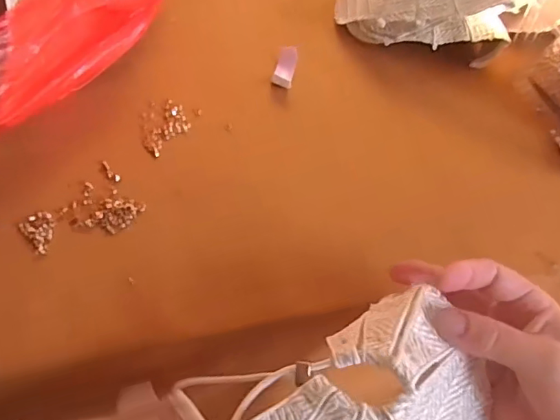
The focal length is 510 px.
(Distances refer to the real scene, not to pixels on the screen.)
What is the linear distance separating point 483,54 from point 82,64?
39.2cm

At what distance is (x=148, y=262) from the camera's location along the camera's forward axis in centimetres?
37.5

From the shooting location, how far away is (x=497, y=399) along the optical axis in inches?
12.01

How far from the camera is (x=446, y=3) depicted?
0.463 m

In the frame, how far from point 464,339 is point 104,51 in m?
0.369

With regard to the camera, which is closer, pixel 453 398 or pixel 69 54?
pixel 453 398

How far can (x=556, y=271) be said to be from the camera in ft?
1.328

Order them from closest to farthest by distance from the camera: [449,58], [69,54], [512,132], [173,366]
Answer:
[173,366] → [69,54] → [512,132] → [449,58]

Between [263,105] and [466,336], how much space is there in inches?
10.85

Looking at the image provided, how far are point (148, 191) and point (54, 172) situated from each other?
0.263ft

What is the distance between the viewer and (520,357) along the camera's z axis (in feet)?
0.912

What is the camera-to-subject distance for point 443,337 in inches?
11.26

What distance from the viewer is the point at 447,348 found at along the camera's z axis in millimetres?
285

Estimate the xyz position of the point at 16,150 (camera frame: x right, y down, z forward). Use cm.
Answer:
(-22.3, -5.1, 41.8)

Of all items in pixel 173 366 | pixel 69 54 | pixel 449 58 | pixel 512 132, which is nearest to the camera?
pixel 173 366

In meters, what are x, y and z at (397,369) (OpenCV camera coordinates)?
(0.057, 0.077, 0.256)

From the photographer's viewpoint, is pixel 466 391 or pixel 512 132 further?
pixel 512 132

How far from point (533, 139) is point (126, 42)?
0.381 metres

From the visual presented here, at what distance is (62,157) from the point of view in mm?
418

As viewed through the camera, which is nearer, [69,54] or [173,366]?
[173,366]

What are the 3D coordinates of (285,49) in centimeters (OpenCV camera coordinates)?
(0.5, -16.0, 50.4)

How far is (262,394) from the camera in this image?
272 mm

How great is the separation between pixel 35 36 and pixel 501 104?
0.407 meters
